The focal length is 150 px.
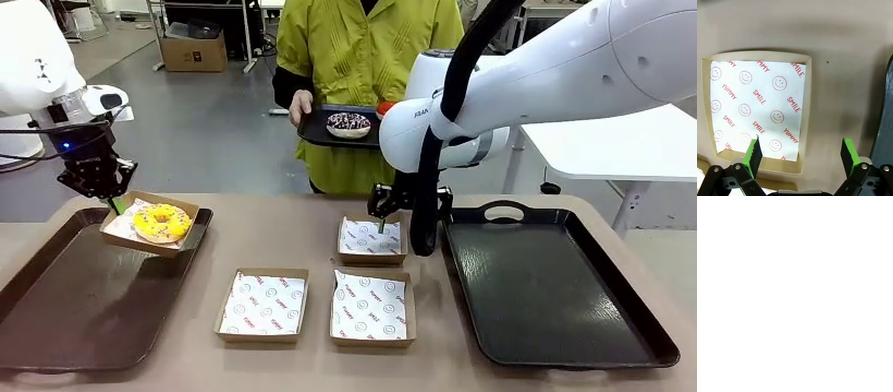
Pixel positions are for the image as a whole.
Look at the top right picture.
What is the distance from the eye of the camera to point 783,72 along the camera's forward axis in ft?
0.567

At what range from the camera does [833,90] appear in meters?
0.170

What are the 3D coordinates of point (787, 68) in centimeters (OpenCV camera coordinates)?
(-0.9, -3.4, 17.1)

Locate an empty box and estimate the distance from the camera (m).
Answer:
(759, 102), 0.188 m

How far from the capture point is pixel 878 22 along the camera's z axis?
141mm

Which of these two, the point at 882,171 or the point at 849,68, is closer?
the point at 882,171

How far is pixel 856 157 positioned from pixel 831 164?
11.4cm

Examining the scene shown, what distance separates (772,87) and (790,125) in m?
0.053

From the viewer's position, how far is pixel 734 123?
0.659 feet

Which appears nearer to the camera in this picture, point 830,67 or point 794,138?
point 830,67

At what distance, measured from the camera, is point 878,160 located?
181 millimetres

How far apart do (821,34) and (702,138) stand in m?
0.253

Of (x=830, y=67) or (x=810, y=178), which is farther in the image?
(x=810, y=178)

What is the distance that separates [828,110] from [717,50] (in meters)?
0.168

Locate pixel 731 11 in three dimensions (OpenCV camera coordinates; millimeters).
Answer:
(-85, -115, 161)

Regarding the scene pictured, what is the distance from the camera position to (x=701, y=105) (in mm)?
204

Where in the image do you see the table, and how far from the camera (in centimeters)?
[843,33], 15.2 centimeters

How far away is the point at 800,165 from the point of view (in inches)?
7.47

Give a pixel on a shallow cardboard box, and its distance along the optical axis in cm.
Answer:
(807,102), 17.9 cm

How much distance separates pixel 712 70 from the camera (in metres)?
0.177
